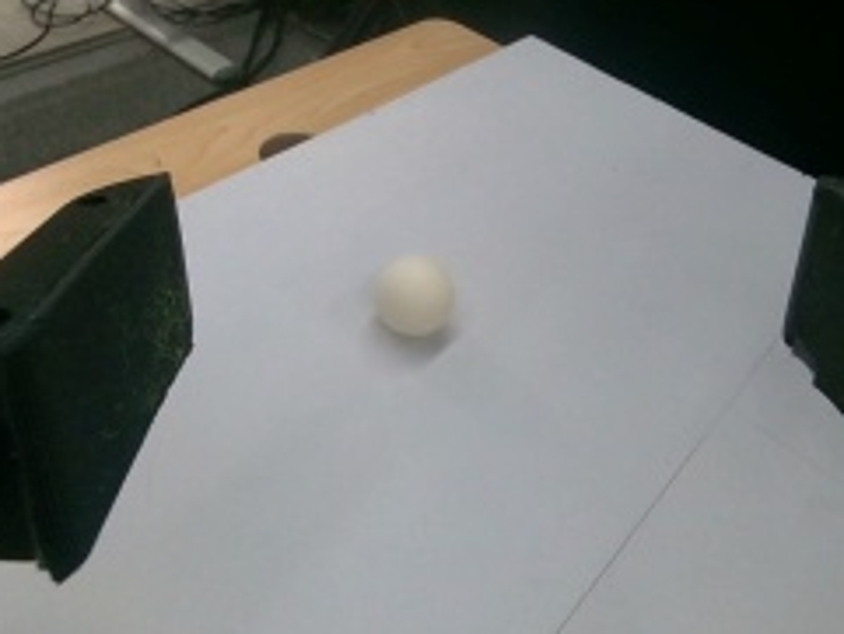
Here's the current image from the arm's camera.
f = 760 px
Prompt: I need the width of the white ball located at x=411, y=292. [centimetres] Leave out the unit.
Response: 3.7

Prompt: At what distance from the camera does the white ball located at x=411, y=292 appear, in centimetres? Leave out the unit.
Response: 36.2

